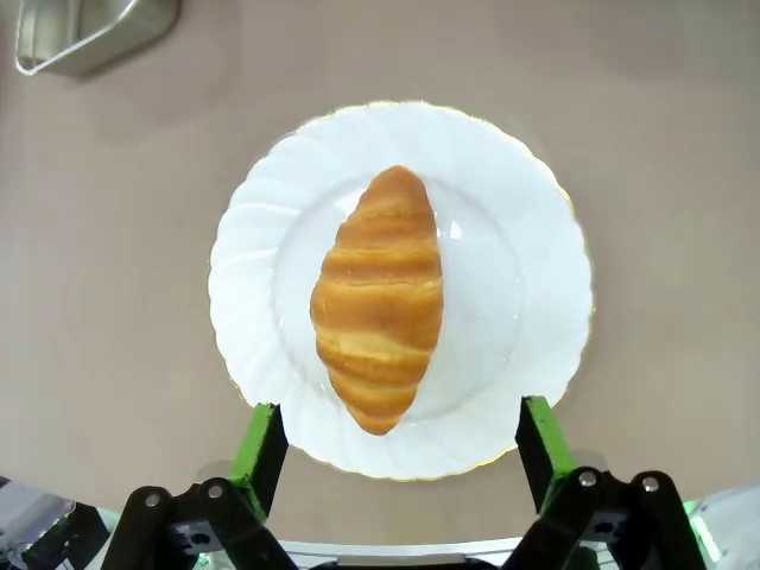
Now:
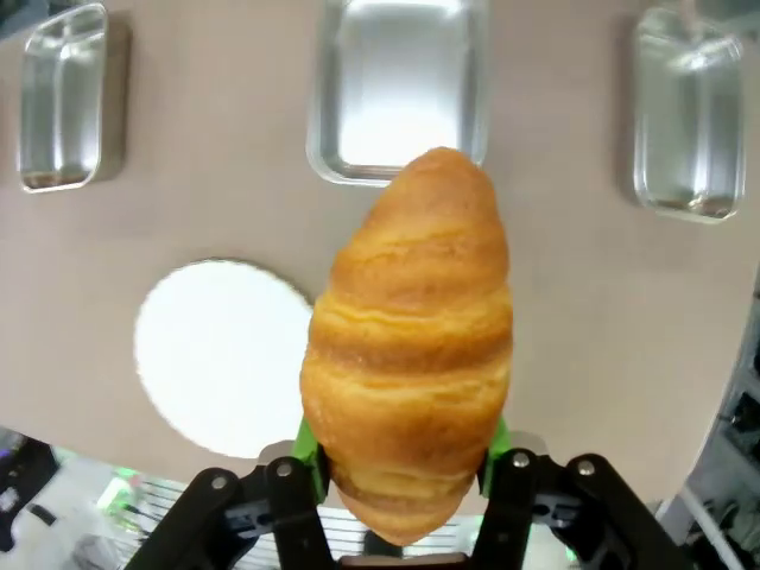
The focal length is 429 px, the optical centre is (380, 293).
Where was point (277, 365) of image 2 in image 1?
[483, 284]
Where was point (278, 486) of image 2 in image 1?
on the gripper
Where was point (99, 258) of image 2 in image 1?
[137, 169]
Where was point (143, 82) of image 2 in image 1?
out of view
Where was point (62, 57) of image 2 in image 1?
out of view
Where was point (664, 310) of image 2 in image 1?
out of view
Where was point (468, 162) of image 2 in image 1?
moved
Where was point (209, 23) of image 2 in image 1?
out of view
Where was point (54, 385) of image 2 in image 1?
[75, 408]
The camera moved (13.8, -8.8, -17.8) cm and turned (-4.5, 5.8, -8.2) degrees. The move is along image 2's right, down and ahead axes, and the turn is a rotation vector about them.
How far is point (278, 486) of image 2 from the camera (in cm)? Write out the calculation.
In image 1: it moves with the camera, so can't triangulate
Estimated depth ~ 9.5 cm
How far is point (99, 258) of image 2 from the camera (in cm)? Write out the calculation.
In image 1: (137, 169)
Lens distortion: too large to triangulate
Estimated depth ~ 40.3 cm
